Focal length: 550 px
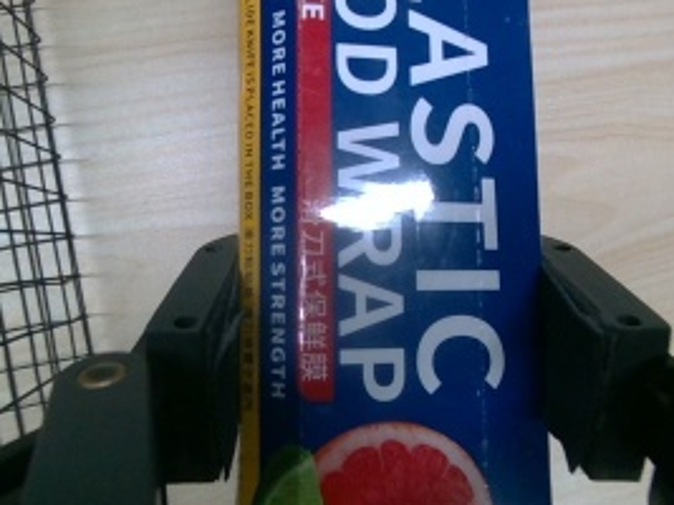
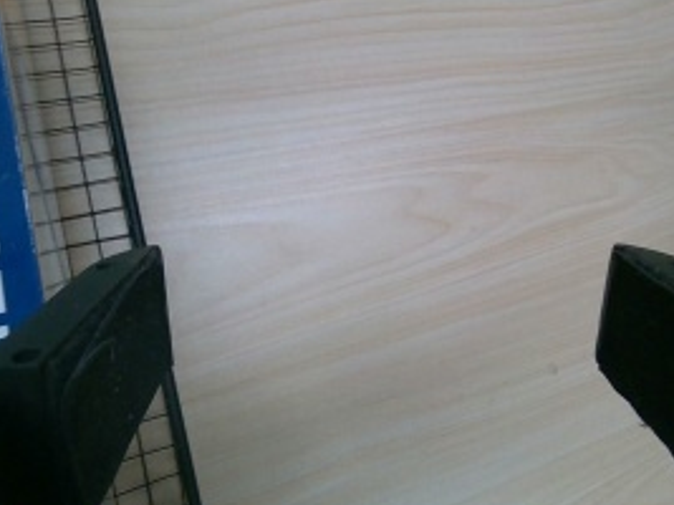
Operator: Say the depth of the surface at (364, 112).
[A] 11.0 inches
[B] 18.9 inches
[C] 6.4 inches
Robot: [A]
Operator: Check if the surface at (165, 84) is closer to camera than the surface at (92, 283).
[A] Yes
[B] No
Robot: [B]
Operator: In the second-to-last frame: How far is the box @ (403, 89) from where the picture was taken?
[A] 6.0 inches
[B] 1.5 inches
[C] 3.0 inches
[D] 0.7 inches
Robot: [C]
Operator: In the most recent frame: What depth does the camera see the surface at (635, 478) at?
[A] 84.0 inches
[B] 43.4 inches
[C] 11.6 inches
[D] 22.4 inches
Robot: [C]
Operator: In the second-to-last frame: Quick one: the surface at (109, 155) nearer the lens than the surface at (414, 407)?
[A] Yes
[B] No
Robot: [B]
